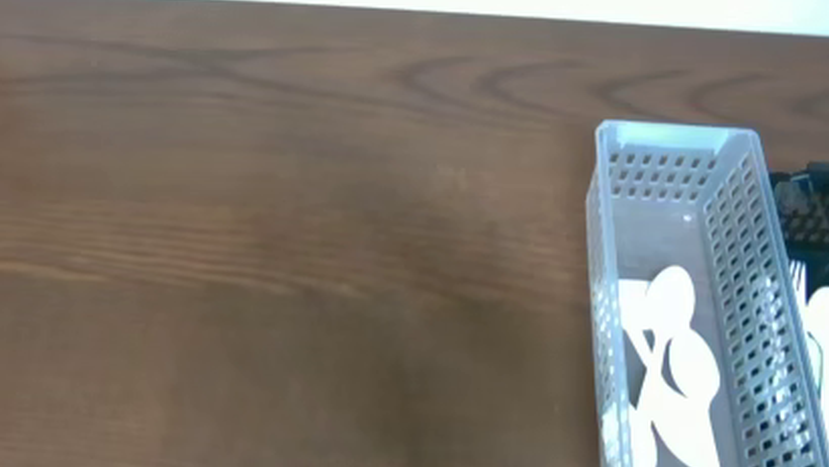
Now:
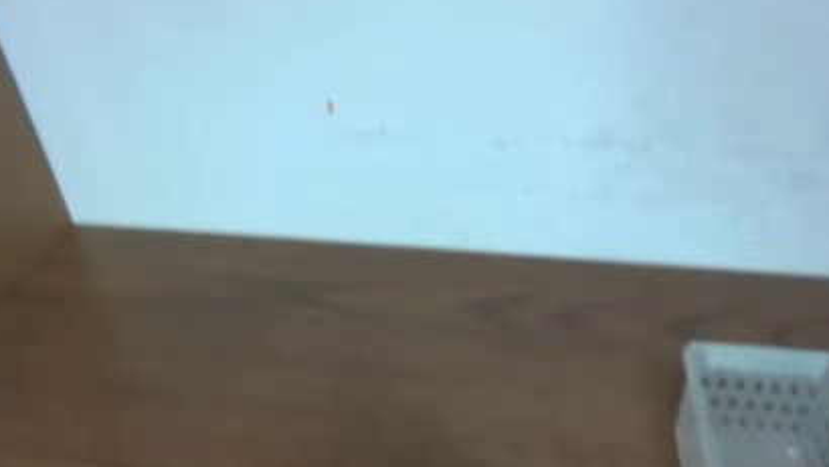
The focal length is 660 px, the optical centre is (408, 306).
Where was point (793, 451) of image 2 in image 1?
[687, 217]
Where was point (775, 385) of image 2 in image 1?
[679, 159]
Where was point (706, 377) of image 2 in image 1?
[616, 152]
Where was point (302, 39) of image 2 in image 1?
out of view
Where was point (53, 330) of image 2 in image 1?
out of view
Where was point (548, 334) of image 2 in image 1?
[471, 103]
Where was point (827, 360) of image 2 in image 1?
[729, 135]
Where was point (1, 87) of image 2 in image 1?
out of view
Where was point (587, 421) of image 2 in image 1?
[504, 194]
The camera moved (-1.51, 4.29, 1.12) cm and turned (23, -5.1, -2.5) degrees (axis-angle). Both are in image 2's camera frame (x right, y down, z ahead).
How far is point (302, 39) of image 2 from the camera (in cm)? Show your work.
In image 1: out of view, so can't triangulate
Depth: about 62.2 cm
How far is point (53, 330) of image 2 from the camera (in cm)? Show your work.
In image 1: out of view, so can't triangulate
Depth: about 66.6 cm
